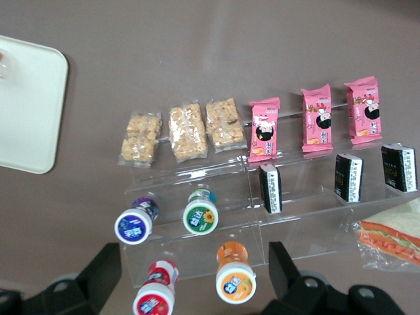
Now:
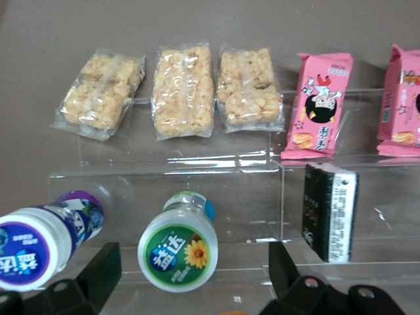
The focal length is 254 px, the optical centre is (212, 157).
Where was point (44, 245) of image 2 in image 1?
[143, 223]
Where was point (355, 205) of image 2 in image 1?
[279, 185]
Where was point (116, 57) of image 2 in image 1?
[144, 116]
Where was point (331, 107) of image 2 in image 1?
[270, 131]
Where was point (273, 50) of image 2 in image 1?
[237, 95]
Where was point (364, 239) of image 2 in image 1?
[309, 199]
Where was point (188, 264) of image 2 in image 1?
[205, 222]
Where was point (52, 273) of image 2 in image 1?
[147, 235]
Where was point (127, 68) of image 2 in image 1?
[153, 123]
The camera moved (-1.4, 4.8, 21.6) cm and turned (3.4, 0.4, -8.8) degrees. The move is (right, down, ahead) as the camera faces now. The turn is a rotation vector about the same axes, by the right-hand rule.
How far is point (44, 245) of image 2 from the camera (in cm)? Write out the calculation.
Match in image 1: (143, 223)
Lens distortion: small
Without the rotation = (143, 223) rotated by (-3.4, -0.4, 8.8) degrees = (129, 228)
Disparity in x = 129 − 44 = 85 px
Pixels from centre = 129 − 212 = -83 px
Depth = (focal length × move right − pixels from centre × move ahead) ÷ disparity = (254 × (-1.4) − (-83) × 21.6) ÷ 85 = (-355.6 − (-1792.8)) ÷ 85 = 1437.2 ÷ 85 = 16.9 cm
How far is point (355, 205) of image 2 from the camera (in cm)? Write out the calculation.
Match in image 1: (279, 185)
Lens distortion: small
Without the rotation = (279, 185) rotated by (-3.4, -0.4, 8.8) degrees = (271, 210)
Disparity in x = 271 − 355 = -84 px
Pixels from centre = 271 − 212 = 59 px
Depth = (focal length × move right − pixels from centre × move ahead) ÷ disparity = (254 × (-1.4) − 59 × 21.6) ÷ (-84) = (-355.6 − 1274.4) ÷ (-84) = -1630 ÷ (-84) = 19.4 cm
